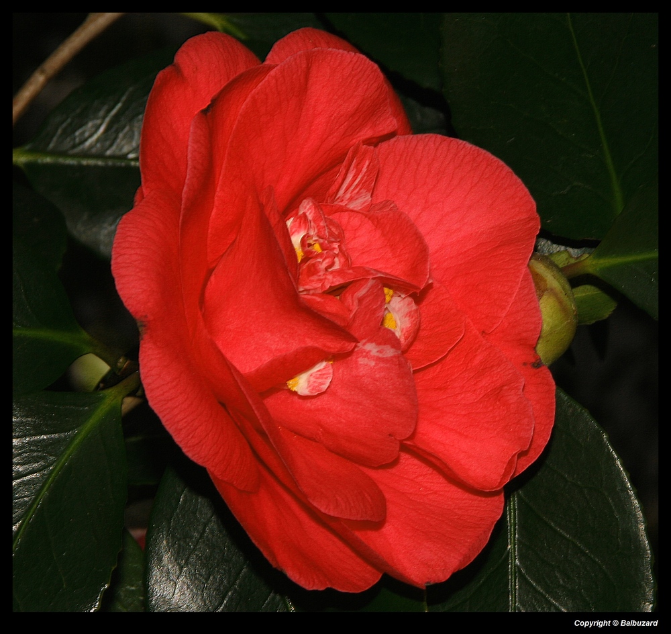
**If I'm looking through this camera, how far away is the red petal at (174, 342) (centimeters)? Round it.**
15 cm.

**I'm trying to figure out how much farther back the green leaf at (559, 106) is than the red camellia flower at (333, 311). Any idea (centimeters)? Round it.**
4 cm.

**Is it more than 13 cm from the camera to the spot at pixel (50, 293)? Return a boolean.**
True

